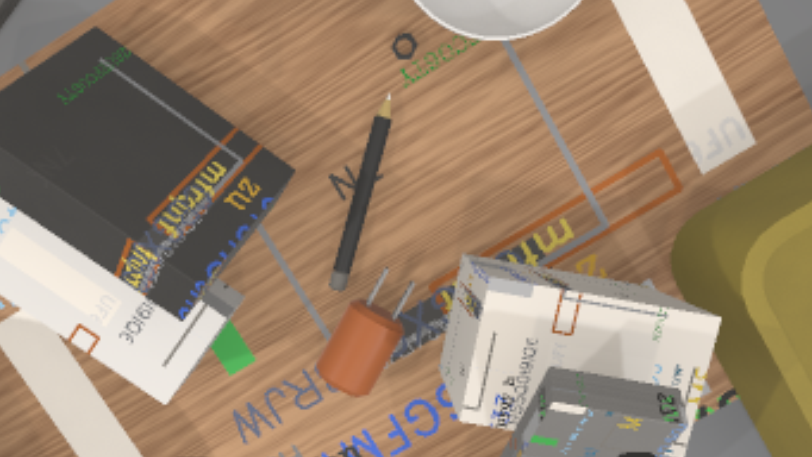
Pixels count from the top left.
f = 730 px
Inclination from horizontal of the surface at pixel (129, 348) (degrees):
0
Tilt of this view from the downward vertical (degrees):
6
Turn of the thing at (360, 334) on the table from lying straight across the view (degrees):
61
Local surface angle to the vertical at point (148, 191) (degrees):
41
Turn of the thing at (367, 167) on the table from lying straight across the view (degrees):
74
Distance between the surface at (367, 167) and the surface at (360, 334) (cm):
7.1
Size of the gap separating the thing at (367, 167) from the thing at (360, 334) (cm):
0.6
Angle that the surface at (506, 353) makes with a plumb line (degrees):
90
